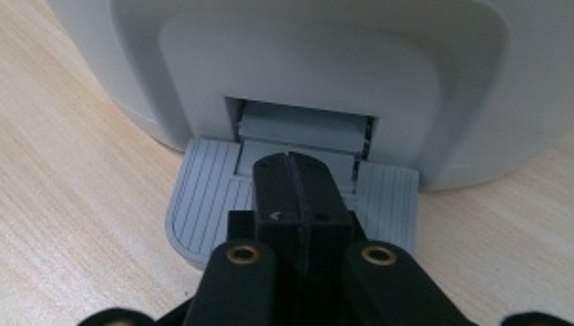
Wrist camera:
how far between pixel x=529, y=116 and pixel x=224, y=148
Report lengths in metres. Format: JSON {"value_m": 0.071}
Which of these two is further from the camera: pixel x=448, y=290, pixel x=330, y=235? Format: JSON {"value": "pixel x=448, y=290"}
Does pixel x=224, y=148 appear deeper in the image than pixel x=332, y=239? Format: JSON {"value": true}
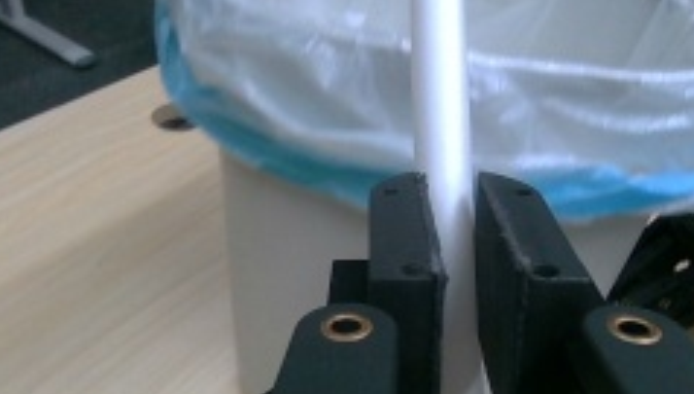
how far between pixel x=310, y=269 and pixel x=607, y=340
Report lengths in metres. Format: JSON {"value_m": 0.203}
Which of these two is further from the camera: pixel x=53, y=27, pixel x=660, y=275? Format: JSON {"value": "pixel x=53, y=27"}
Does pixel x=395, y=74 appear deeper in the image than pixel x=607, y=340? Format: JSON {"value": true}
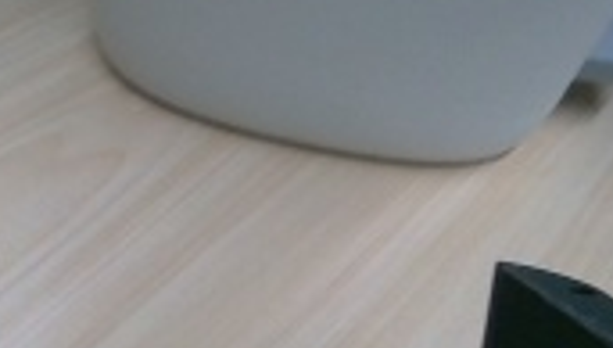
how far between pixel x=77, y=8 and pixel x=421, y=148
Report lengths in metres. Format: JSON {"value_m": 0.150}
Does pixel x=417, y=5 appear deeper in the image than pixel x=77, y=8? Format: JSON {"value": false}
